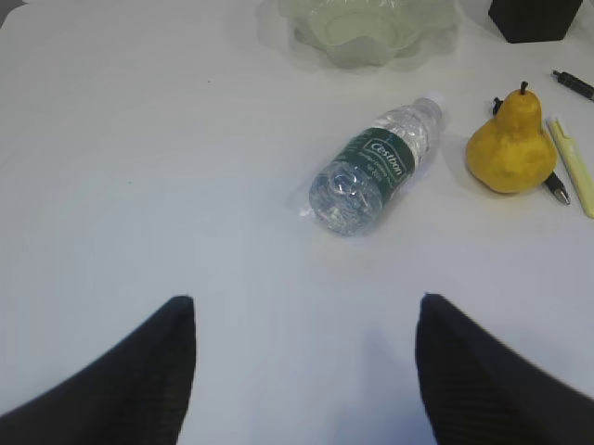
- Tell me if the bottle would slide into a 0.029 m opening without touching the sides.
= No
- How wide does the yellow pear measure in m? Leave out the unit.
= 0.068
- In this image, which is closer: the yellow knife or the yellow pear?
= yellow pear
